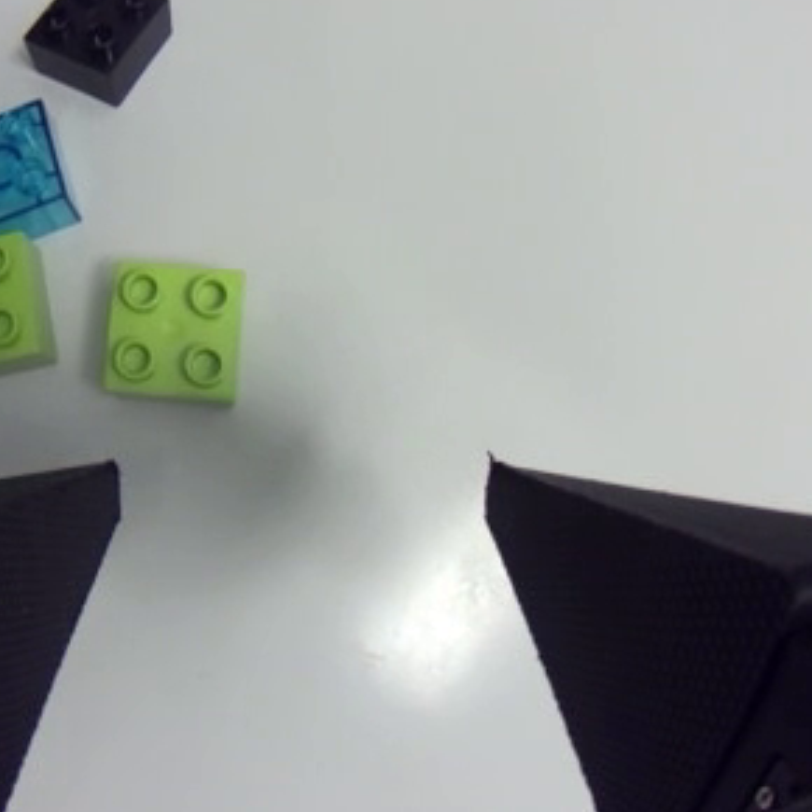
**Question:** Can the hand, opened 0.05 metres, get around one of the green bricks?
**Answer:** Yes

